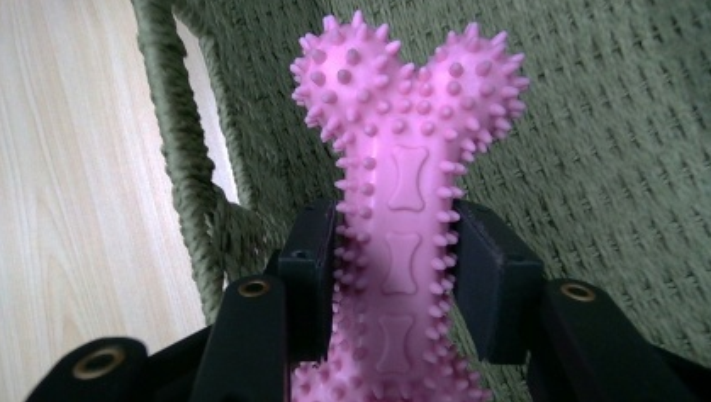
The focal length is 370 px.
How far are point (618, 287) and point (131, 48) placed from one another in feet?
1.09

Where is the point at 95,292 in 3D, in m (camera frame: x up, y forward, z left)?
(-0.058, 0.234, 0.165)

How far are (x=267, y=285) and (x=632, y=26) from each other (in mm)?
247

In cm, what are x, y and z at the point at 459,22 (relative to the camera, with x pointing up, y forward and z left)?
(10.6, 21.8, -6.1)

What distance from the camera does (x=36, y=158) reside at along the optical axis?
25.2cm

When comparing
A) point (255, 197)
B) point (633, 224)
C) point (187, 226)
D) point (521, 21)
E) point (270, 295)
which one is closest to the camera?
point (270, 295)

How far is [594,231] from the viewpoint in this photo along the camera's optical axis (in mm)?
194

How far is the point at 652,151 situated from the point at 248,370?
231 mm

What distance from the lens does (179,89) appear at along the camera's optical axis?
0.11m

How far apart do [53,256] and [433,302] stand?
27.0cm

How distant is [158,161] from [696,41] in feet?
1.05

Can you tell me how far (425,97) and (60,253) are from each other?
269mm

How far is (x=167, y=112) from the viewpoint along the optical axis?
0.10 m

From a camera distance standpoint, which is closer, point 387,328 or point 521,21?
point 387,328

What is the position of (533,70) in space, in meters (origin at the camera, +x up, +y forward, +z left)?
(0.074, 0.208, -0.101)

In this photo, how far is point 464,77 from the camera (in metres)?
0.08

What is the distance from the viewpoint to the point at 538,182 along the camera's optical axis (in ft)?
0.66

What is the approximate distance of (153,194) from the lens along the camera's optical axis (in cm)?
23.6

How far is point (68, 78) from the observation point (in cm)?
25.6

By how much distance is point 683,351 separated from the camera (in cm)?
18.2

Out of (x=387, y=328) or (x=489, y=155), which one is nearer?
(x=387, y=328)

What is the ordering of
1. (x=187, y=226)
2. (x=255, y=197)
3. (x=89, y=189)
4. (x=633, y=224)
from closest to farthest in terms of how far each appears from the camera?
(x=187, y=226) → (x=255, y=197) → (x=633, y=224) → (x=89, y=189)

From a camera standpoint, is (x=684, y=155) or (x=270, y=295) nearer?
(x=270, y=295)
